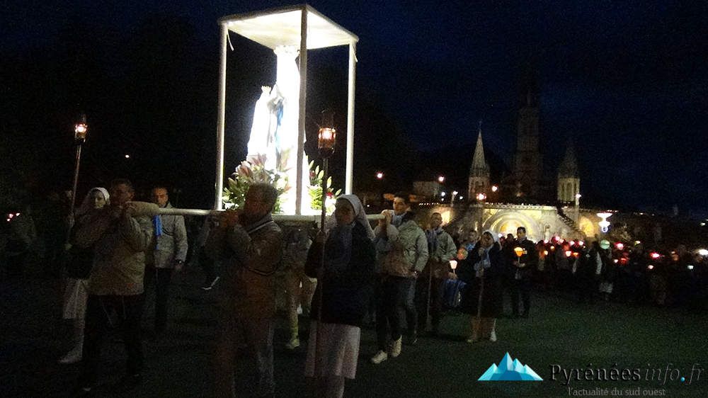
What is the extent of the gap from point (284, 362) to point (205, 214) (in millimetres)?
2129

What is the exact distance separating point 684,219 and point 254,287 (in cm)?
6082

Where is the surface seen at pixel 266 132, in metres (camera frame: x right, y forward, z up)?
(-1.29, 9.11, 0.99)

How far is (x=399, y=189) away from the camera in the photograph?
44.0 metres

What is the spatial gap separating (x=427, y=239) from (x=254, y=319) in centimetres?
490

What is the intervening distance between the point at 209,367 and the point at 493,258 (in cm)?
455

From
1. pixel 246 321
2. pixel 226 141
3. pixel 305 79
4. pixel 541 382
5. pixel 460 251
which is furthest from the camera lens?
pixel 226 141

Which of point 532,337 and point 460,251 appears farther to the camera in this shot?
point 460,251

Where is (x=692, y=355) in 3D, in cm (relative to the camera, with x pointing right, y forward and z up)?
(466, 851, -215)

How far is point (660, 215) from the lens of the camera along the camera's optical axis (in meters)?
61.0

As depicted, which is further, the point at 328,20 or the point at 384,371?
the point at 328,20

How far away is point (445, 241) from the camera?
358 inches

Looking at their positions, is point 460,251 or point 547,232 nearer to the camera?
point 460,251

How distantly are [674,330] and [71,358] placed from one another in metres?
9.74

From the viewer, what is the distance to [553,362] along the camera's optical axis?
301 inches

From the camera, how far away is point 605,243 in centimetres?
1599

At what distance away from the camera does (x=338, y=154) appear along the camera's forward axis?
109 feet

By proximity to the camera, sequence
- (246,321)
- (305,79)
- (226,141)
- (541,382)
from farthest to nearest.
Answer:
(226,141), (305,79), (541,382), (246,321)

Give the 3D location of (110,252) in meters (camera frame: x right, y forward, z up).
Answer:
(-2.11, 5.33, -0.46)

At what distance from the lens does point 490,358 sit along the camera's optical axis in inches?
306

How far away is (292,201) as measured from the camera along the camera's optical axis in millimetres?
8711

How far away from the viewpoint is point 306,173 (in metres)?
9.19

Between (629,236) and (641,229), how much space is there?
468cm
